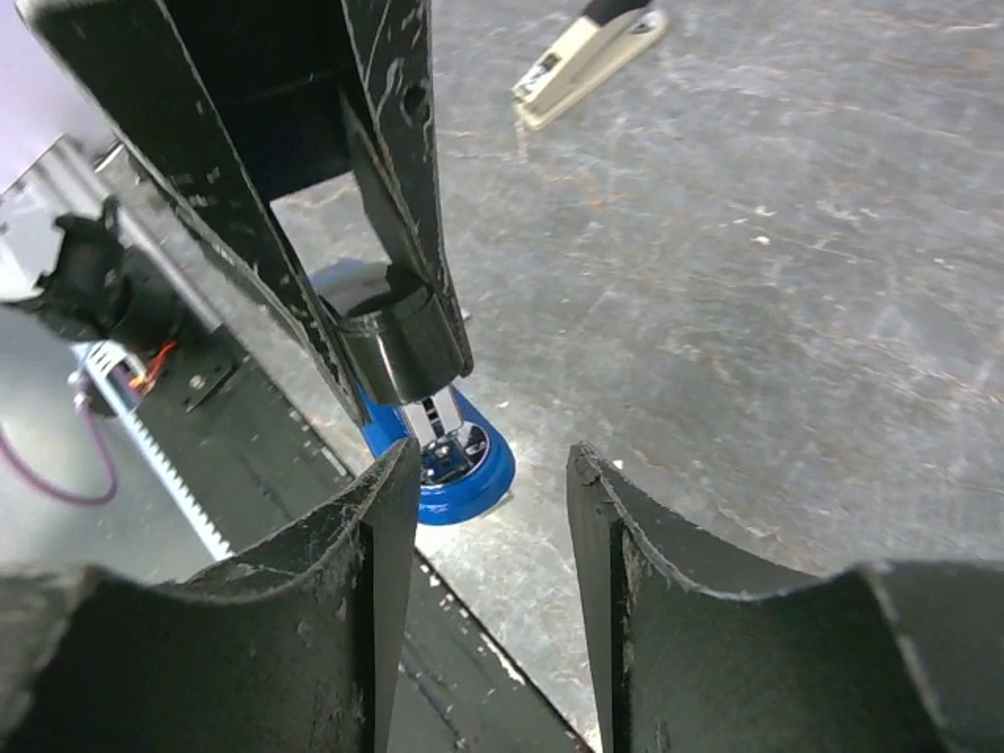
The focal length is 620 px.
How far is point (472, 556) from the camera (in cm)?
45.5
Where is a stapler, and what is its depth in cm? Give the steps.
Location: (612, 32)
Edge pixels: (565, 32), (604, 81)
Apparent size = √((604 − 565)² + (81 − 32)²) = 63 px
True size ≈ 5.6 cm
Depth = focal length × true size ÷ apparent size = 620 × 5.6 ÷ 63 = 55.1 cm
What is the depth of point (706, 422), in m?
0.44
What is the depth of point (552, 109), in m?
0.54
